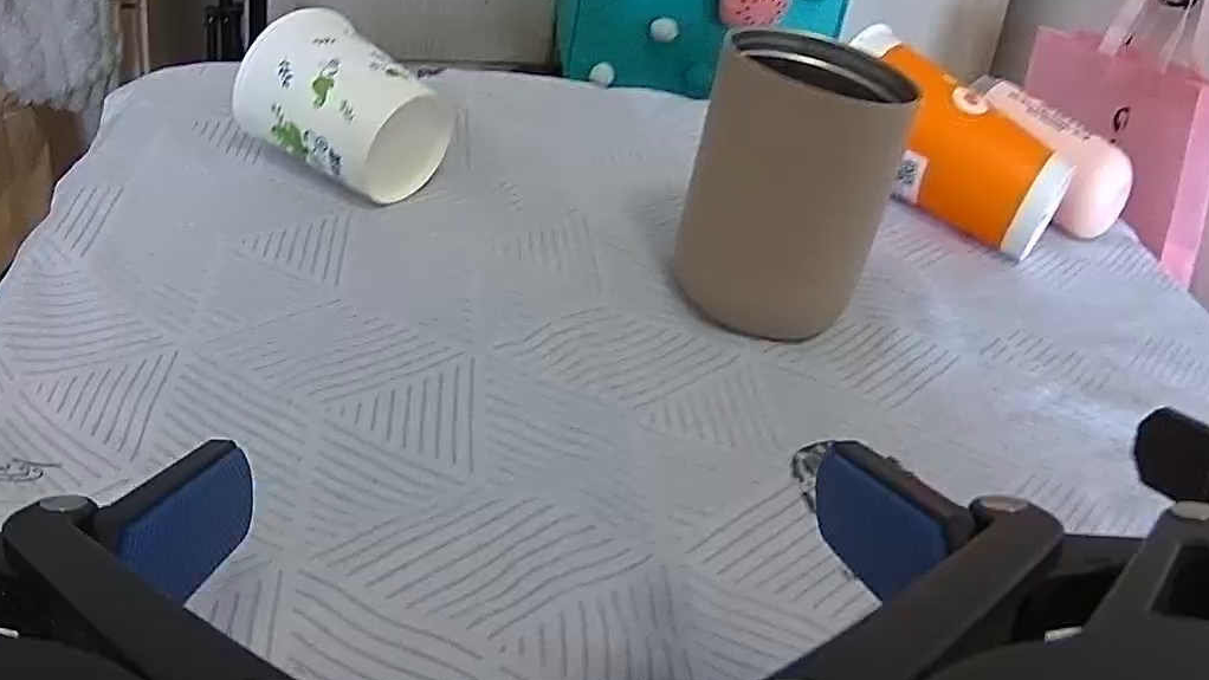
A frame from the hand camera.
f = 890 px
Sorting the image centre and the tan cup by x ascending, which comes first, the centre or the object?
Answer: the centre
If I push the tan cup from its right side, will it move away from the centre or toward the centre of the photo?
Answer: toward the centre
